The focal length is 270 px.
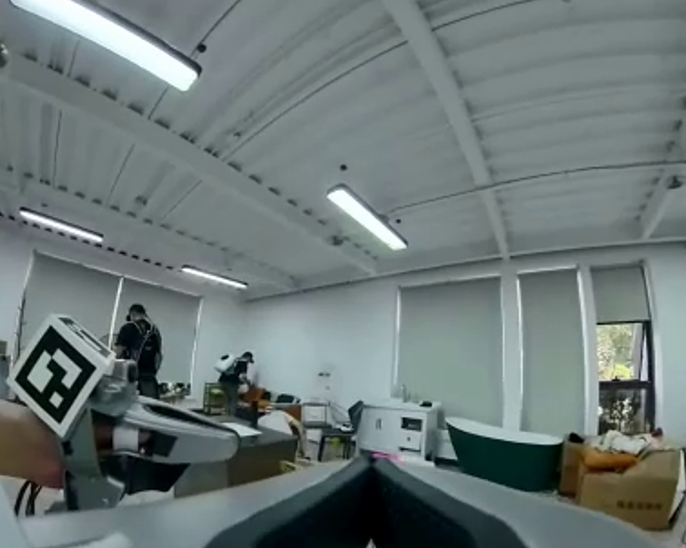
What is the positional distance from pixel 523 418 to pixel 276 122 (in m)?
3.71

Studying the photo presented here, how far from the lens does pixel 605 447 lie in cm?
121.2

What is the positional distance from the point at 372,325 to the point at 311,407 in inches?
58.92

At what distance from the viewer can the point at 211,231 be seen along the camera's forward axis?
140.84 inches

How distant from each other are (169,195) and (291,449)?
2.84 meters

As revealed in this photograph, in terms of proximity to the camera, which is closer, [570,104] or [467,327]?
[570,104]

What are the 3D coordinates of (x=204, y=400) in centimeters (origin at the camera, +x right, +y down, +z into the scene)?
(-277.7, 234.1, 474.3)

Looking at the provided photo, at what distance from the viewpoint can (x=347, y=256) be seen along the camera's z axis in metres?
3.51

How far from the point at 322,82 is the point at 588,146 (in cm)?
190.8

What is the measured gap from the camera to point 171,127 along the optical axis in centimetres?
192.8

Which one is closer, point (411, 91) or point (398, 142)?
point (411, 91)

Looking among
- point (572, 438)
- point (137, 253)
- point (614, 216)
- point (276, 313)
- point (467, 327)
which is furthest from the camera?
point (276, 313)

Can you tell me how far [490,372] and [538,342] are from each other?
674 millimetres

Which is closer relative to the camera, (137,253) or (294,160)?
(294,160)

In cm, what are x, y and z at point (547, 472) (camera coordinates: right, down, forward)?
(188.0, 176.1, 168.6)

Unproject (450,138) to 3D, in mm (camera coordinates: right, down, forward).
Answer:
(756, -1013, 1880)

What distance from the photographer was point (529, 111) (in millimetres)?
1500

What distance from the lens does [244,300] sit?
19.134ft

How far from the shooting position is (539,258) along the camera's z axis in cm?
290.1

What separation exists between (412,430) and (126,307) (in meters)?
5.06

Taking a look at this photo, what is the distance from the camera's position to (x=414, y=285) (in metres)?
3.83

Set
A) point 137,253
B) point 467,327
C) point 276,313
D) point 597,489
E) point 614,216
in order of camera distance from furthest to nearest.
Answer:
point 276,313 → point 137,253 → point 467,327 → point 614,216 → point 597,489

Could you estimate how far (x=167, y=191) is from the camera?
8.987 ft
